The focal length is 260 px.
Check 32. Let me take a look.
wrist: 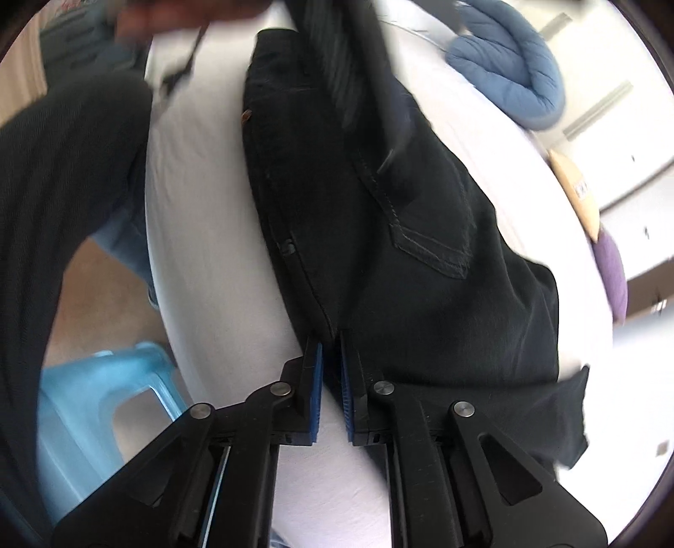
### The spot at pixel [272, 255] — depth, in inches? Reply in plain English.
The spot at pixel [272, 255] appears at a camera distance of 5.1 inches.

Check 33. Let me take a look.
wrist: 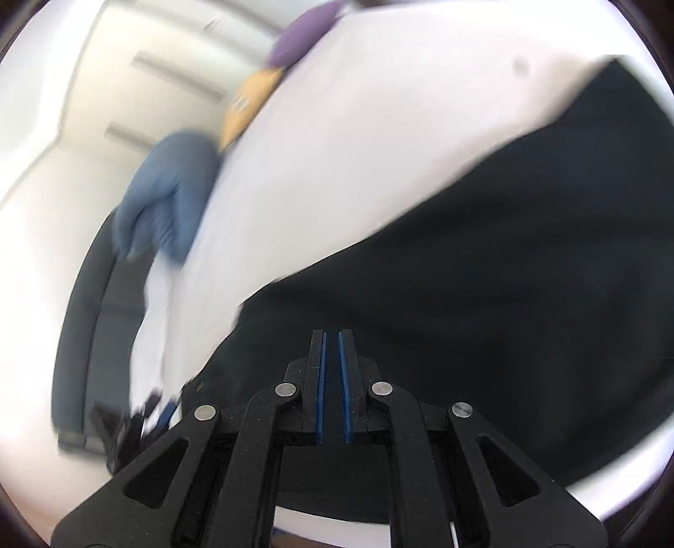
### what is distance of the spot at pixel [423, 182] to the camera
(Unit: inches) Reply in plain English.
The estimated depth of the spot at pixel [423, 182] from the camera is 7.3 inches.

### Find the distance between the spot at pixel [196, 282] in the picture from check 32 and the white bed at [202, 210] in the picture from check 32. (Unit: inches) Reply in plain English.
The 3D distance between the spot at pixel [196, 282] in the picture from check 32 and the white bed at [202, 210] in the picture from check 32 comes to 1.6 inches.

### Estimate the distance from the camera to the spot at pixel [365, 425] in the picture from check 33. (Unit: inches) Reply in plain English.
The estimated depth of the spot at pixel [365, 425] in the picture from check 33 from the camera is 2.8 inches.

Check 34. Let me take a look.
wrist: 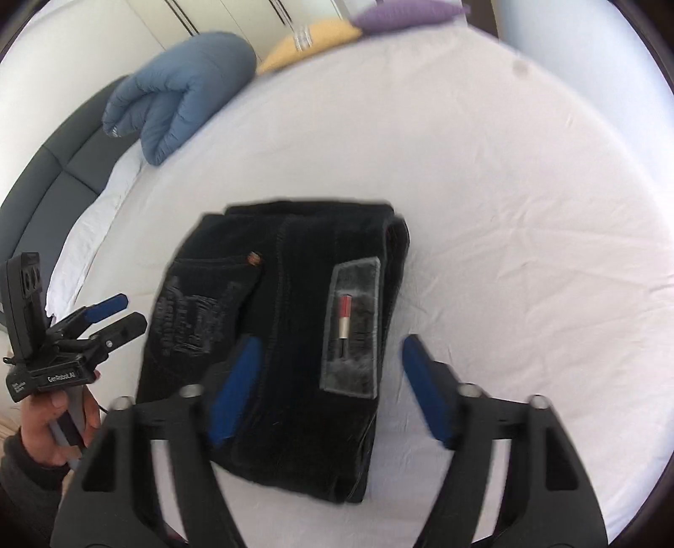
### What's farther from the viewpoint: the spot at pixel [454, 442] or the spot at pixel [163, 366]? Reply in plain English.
Checking the spot at pixel [454, 442] against the spot at pixel [163, 366], the farther from the camera turns out to be the spot at pixel [163, 366].

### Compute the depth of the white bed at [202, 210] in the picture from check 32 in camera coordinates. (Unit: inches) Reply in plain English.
The white bed at [202, 210] in the picture from check 32 is at a depth of 5.1 inches.

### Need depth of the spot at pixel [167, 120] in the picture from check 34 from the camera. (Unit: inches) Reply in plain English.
The spot at pixel [167, 120] in the picture from check 34 appears at a camera distance of 24.3 inches.

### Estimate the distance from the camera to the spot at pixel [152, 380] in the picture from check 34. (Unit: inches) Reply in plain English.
The distance between the camera and the spot at pixel [152, 380] in the picture from check 34 comes out to 8.7 inches.

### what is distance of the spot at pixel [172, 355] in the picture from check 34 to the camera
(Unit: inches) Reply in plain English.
The spot at pixel [172, 355] in the picture from check 34 sits 8.9 inches from the camera.

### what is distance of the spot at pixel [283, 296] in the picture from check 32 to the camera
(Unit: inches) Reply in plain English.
The camera is separated from the spot at pixel [283, 296] in the picture from check 32 by 5.1 inches.

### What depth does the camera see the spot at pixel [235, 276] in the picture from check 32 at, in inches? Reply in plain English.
Seen from the camera, the spot at pixel [235, 276] in the picture from check 32 lies at a depth of 5.0 inches.

